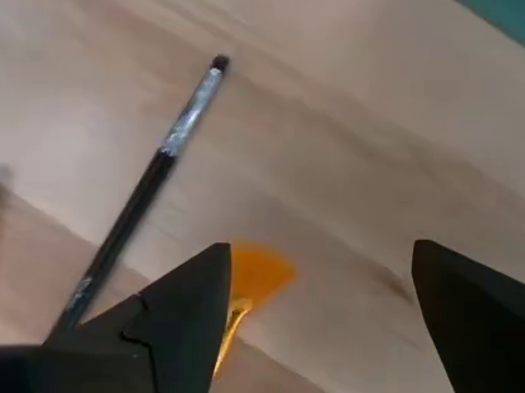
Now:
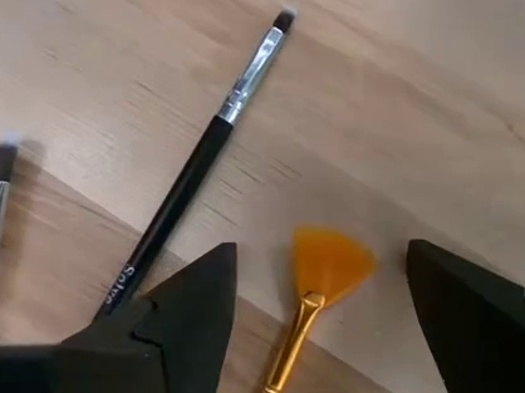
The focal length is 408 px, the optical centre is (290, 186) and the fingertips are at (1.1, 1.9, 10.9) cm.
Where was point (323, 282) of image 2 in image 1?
[250, 289]
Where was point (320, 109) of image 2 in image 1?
[251, 140]
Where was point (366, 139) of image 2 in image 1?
[290, 167]
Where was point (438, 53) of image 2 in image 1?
[356, 93]
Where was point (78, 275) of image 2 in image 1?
[44, 283]
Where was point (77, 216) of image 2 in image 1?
[42, 232]
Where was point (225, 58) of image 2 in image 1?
[170, 95]
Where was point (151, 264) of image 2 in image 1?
[106, 274]
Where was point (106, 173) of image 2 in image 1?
[66, 197]
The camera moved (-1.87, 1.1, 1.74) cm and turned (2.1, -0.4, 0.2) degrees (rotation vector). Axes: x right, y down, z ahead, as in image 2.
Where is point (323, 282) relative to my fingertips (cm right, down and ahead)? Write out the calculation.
Same point in image 1: (250, 289)
Lens distortion: small
With the camera's turn undone = (250, 289) rotated by (-2.1, 0.4, -0.2) degrees = (253, 305)
Disparity in x = 253 − 323 = -70 px
Pixels from centre = 253 − 290 = -37 px
Depth = (focal length × move right − pixels from centre × move ahead) / disparity = (408 × (-1.87) − (-37) × 1.74) / (-70) = (-762.96 − (-64.38)) / (-70) = -698.58 / (-70) = 10.0 cm
Right of the camera = (x − centre x) × depth / focal length = (323 − 290) × 10.0 / 408 = 0.8 cm
Down from the camera = (y − centre y) × depth / focal length = (282 − 186) × 10.0 / 408 = 2.4 cm
Offset = (right, down, depth) − fingertips = (0.8, 2.4, 10.0) − (1.1, 1.9, 10.9) = (-0.3, 0.5, -0.9) cm
Is that point where the fingertips would close? yes
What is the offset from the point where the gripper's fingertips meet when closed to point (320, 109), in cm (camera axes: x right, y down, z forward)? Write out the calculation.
Same point in image 1: (251, 140)
Lens distortion: small
With the camera's turn undone = (251, 140) rotated by (-2.1, 0.4, -0.2) degrees = (254, 155)
Disparity in x = 254 − 320 = -66 px
Pixels from centre = 254 − 290 = -36 px
Depth = (focal length × move right − pixels from centre × move ahead) / disparity = (408 × (-1.87) − (-36) × 1.74) / (-66) = (-762.96 − (-62.64)) / (-66) = -700.32 / (-66) = 10.6 cm
Right of the camera = (x − centre x) × depth / focal length = (320 − 290) × 10.6 / 408 = 0.8 cm
Down from the camera = (y − centre y) × depth / focal length = (109 − 186) × 10.6 / 408 = -2.0 cm
Offset = (right, down, depth) − fingertips = (0.8, -2.0, 10.6) − (1.1, 1.9, 10.9) = (-0.3, -3.9, -0.3) cm
Is that point where the fingertips would close? no
